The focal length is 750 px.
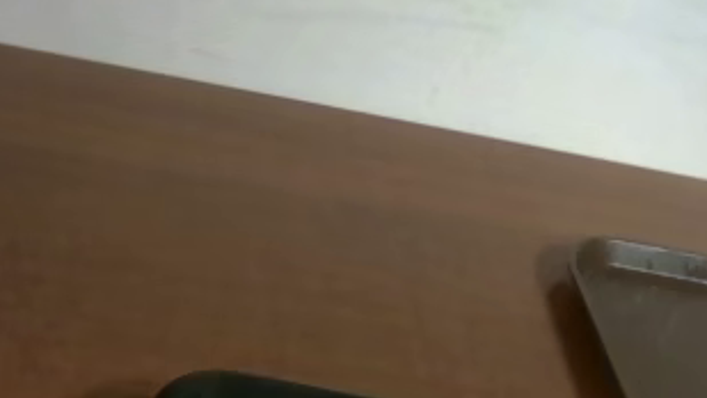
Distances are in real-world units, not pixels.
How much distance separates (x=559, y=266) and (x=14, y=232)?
1.075ft

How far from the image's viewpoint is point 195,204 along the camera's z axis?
0.458 m

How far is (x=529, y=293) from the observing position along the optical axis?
452 mm

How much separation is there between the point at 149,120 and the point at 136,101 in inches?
1.05

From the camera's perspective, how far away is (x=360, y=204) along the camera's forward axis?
1.648 feet

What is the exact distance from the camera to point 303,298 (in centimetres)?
40.0

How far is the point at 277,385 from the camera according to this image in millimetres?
284

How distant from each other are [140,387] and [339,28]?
366 mm

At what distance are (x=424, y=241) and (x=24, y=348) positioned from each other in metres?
0.245

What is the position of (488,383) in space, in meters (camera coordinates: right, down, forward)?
(0.068, 0.093, 0.372)

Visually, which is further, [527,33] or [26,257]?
[527,33]

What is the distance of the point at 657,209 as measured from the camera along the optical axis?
602 millimetres

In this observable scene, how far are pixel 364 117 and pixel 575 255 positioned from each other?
0.223 m

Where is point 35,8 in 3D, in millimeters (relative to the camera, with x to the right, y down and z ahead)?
(-247, -148, 589)

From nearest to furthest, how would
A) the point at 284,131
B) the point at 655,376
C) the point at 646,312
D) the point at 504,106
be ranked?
the point at 655,376 < the point at 646,312 < the point at 284,131 < the point at 504,106

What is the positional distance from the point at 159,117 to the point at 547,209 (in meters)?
0.296

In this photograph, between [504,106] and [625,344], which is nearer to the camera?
[625,344]

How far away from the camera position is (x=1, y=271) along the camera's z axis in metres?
0.366

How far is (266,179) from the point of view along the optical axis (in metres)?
0.503

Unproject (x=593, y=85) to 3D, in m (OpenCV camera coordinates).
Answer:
(0.209, -0.098, 0.636)

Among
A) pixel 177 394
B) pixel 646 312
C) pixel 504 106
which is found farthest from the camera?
pixel 504 106

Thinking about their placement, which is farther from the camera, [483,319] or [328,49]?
[328,49]

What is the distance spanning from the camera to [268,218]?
46.1 centimetres
